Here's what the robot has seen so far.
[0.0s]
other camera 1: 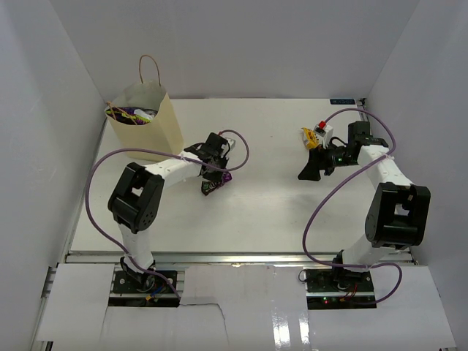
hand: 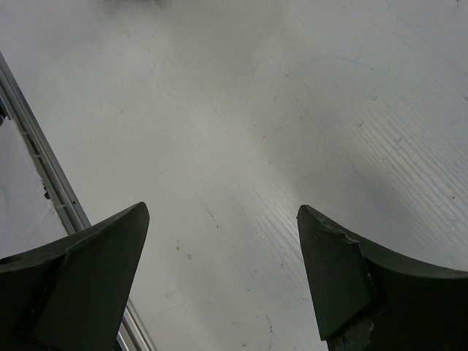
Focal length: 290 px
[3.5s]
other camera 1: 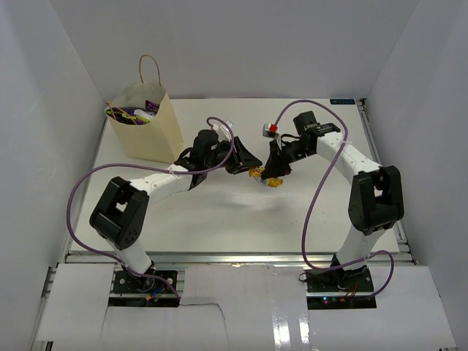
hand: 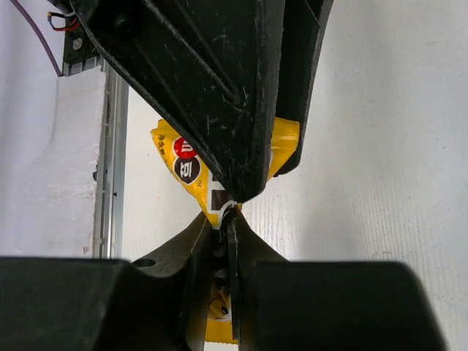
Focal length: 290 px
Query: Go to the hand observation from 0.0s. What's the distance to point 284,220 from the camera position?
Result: Roughly 25.4 centimetres from the viewpoint.
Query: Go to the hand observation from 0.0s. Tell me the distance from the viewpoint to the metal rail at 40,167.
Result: 42.1 centimetres.
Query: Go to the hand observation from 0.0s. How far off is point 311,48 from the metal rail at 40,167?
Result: I get 40.6 centimetres.
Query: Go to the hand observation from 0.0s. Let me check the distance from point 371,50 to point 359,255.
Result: approx 19.9 centimetres
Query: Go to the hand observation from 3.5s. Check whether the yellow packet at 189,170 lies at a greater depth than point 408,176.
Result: no
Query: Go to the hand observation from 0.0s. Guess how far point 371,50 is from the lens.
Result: 22.1 centimetres or so.
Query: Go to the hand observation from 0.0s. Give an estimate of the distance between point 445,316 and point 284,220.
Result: It comes to 20.3 centimetres.
